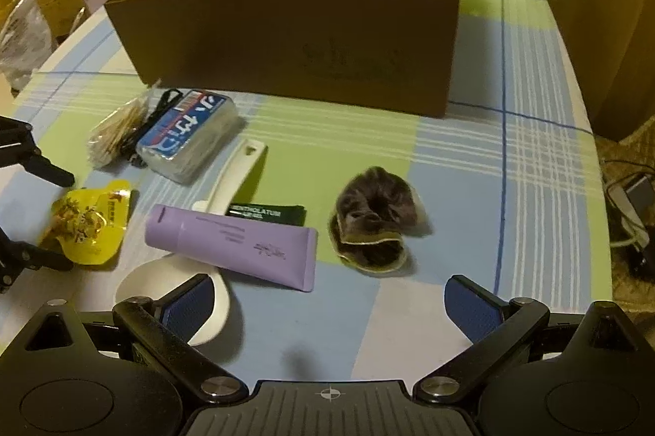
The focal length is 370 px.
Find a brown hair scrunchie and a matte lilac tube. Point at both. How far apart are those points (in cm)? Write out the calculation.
Brown hair scrunchie: pixel (376, 207), depth ≈ 22.9 cm
Matte lilac tube: pixel (274, 252), depth ≈ 23.1 cm
Gap across the image ≈ 7.0 cm
Depth gap = 23.1 - 22.9 = 0.2 cm
Total distance = √(gap across the image² + depth gap²) = √(7.0² + 0.2²) = 7.0 cm
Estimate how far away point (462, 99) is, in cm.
32.0
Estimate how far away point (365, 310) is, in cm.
22.1
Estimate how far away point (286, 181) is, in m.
0.29
